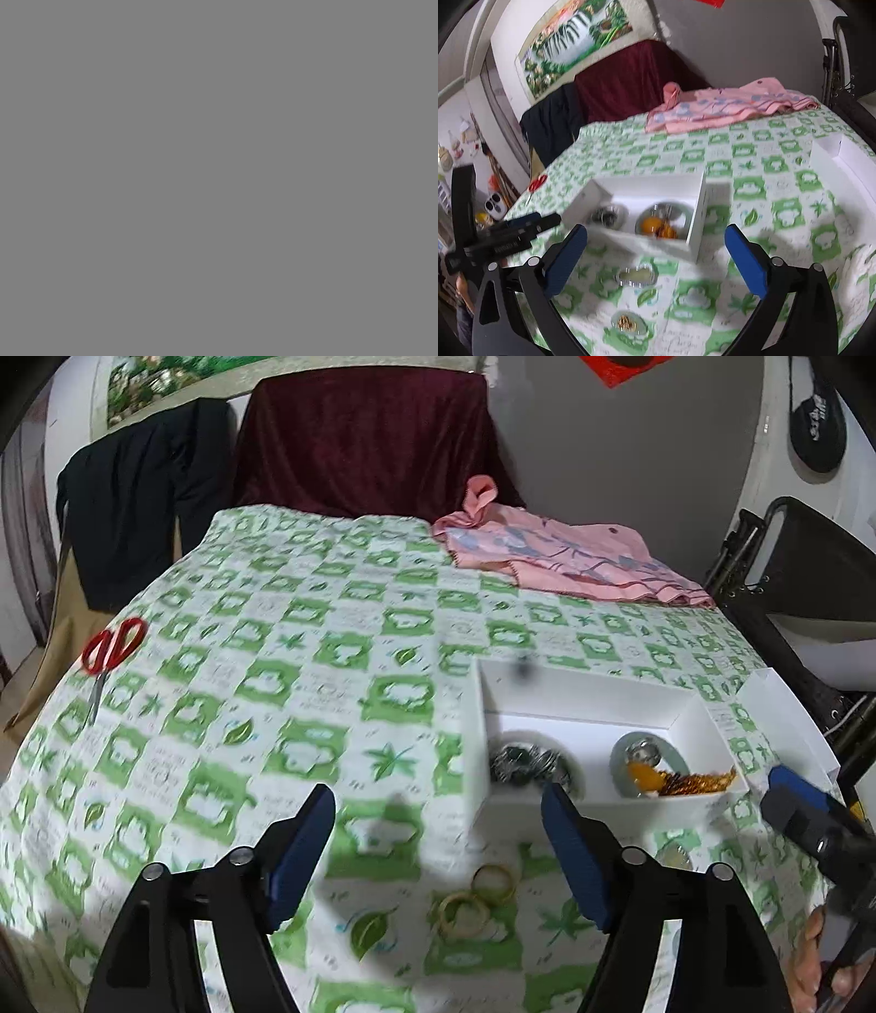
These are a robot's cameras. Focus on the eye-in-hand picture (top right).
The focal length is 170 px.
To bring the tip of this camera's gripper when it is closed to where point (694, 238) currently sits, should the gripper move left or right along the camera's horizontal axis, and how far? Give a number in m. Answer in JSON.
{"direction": "right", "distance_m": 0.034}

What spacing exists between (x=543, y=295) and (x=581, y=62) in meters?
1.021

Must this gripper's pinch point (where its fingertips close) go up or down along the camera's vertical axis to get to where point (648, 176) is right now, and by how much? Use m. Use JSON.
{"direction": "up", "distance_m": 0.042}

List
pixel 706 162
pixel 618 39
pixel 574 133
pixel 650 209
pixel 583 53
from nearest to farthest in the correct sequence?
pixel 650 209, pixel 706 162, pixel 618 39, pixel 583 53, pixel 574 133

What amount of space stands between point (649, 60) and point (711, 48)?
11.74 inches

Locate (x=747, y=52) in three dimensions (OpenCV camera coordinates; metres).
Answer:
(0.383, -0.529, 0.466)

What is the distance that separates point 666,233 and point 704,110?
38.3 centimetres

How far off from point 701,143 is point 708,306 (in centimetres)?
28.0

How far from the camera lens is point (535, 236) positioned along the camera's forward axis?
0.144 meters

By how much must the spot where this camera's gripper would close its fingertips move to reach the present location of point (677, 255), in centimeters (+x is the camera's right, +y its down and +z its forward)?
(1.9, 3.3, 1.5)

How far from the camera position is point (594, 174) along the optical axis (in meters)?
0.370

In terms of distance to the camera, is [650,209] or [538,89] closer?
[650,209]

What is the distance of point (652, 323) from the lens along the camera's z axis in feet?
0.367

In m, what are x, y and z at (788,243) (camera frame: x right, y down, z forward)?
(0.134, 0.063, 0.122)

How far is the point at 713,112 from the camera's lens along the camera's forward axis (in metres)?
0.388

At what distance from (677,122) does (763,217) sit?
300mm

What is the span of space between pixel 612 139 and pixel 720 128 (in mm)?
328

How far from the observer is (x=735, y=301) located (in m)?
0.104

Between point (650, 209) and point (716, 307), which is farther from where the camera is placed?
point (650, 209)

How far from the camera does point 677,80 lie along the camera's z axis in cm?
57.2

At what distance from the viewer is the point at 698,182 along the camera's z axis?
0.197 m

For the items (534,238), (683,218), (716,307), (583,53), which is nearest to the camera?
(716,307)

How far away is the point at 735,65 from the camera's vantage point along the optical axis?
1.733 feet

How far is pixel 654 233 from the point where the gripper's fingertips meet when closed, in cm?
6.0

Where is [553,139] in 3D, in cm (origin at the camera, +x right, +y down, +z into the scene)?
(-62.3, -24.7, 88.0)

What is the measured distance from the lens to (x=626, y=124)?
1.864 ft
